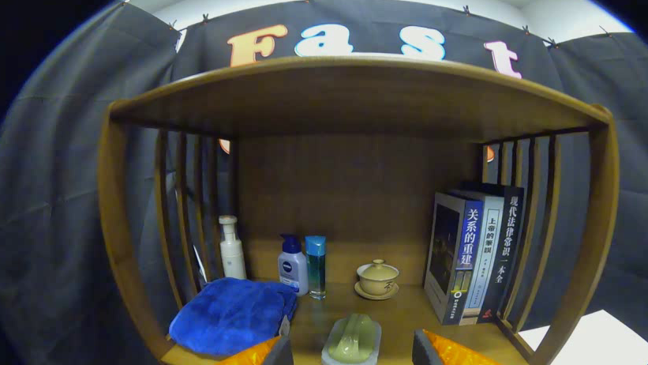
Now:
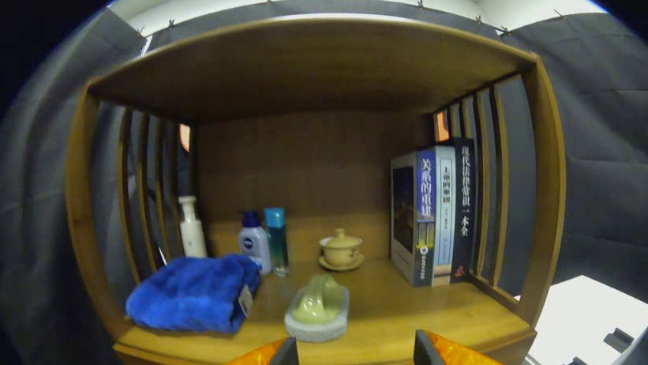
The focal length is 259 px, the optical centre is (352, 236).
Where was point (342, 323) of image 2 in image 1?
[373, 362]
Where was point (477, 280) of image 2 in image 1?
[502, 323]
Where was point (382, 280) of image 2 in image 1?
[413, 315]
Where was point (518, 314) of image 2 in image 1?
[531, 363]
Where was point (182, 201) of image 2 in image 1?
[223, 221]
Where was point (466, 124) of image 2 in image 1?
[519, 168]
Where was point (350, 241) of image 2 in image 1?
[387, 273]
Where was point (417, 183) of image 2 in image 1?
[461, 232]
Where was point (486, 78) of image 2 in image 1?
[548, 127]
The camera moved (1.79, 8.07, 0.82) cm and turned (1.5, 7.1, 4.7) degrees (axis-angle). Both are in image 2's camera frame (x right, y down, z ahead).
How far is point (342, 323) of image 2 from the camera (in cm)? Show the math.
Same point in image 1: (373, 362)
Lens distortion: too large to triangulate
Depth ~ 29.0 cm
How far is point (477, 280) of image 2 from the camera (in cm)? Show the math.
Same point in image 1: (502, 323)
Lens distortion: too large to triangulate
Depth ~ 39.5 cm
